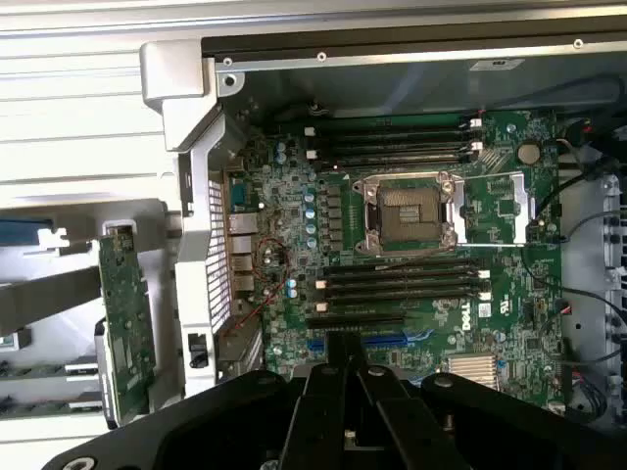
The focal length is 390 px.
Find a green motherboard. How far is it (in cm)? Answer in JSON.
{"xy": [471, 312], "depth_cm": 36.3}
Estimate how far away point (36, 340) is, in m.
0.375
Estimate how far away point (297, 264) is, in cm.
36.1
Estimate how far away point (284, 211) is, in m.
0.358
